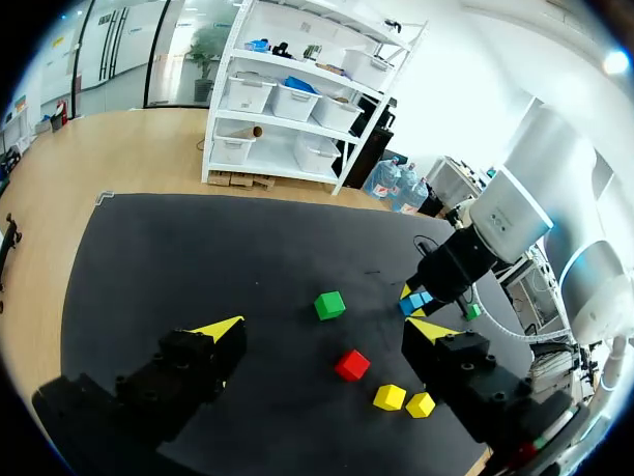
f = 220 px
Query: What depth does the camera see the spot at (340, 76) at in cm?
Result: 112 cm.
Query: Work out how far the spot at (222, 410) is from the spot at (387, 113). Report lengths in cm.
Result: 214 cm.
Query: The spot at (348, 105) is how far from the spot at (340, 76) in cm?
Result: 24 cm.
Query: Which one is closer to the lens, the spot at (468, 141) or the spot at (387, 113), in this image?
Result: The spot at (387, 113).
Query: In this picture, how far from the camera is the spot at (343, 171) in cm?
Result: 180 cm.
